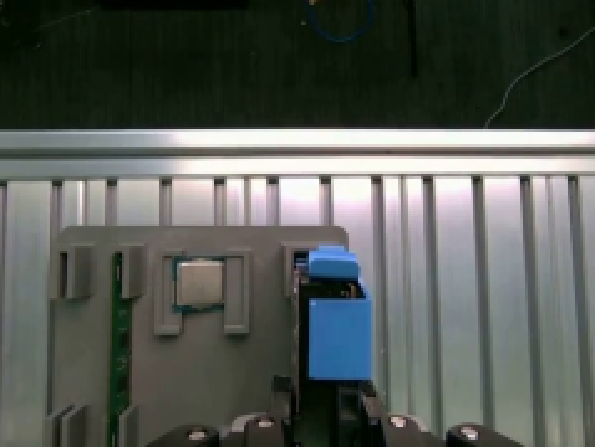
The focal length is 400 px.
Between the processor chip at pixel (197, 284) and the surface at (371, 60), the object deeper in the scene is the surface at (371, 60).
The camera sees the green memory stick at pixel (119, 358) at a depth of 25.4 cm.
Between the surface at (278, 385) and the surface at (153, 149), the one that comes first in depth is the surface at (278, 385).
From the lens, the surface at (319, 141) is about 29.7 cm away.
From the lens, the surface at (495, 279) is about 29.8 cm away.
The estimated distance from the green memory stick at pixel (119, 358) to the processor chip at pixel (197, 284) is 6.7 cm.
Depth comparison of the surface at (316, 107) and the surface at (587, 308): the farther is the surface at (316, 107).
